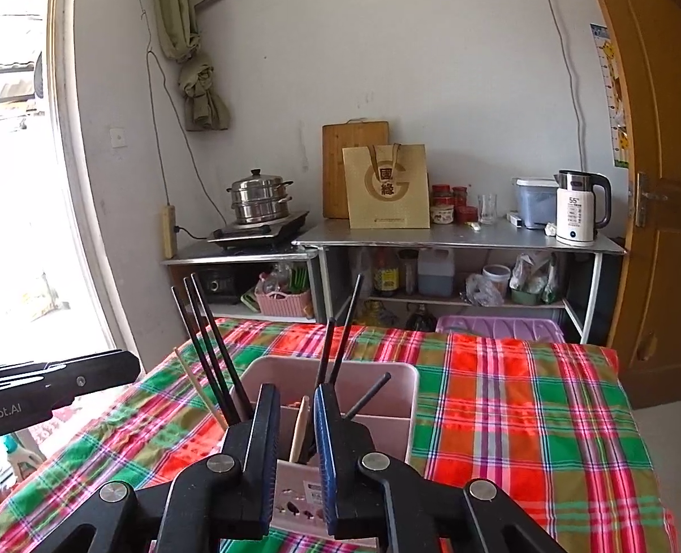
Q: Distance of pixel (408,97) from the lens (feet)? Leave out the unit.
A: 4.5
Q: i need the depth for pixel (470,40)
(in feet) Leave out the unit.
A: 3.9
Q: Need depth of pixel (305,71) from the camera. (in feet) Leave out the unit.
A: 4.8
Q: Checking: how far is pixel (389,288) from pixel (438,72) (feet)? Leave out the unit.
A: 3.3
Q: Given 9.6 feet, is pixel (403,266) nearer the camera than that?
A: yes
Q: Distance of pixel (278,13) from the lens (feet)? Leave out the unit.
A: 4.4
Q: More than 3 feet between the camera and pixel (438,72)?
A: yes
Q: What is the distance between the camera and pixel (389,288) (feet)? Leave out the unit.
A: 5.0
